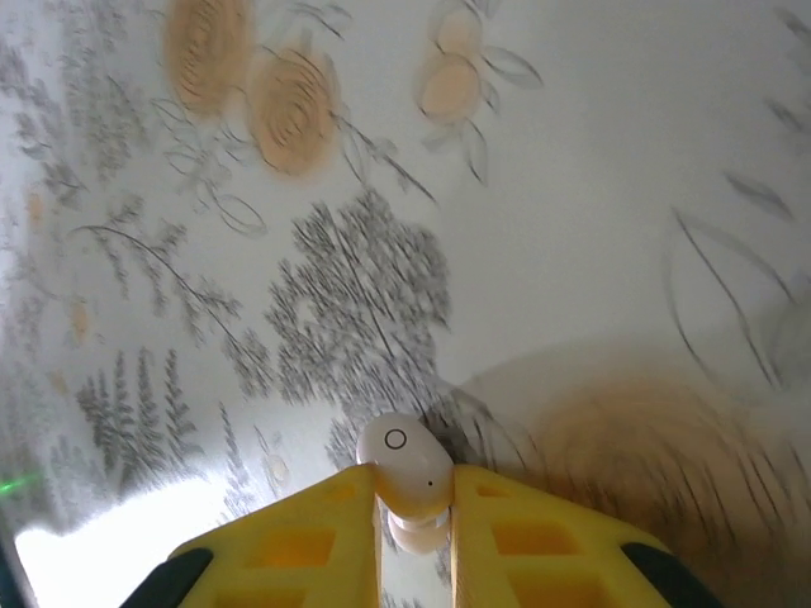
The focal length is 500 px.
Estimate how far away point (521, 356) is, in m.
0.087
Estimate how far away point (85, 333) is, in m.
0.198
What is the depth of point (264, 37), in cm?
11.6
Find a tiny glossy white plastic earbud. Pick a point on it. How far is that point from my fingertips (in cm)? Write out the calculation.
Where the fingertips would meet: at (415, 492), depth ≈ 9.3 cm
Tiny glossy white plastic earbud: at (412, 462), depth ≈ 9.1 cm
Ahead = object depth - fingertip depth = 9.1 - 9.3 = -0.2 cm
Right of the fingertips ≈ -0.1 cm
Down from the fingertips ≈ -0.6 cm
Straight-line distance = sqrt(ahead^2 + right^2 + down^2) = sqrt((-0.2)^2 + (-0.1)^2 + (-0.6)^2) = 0.6 cm
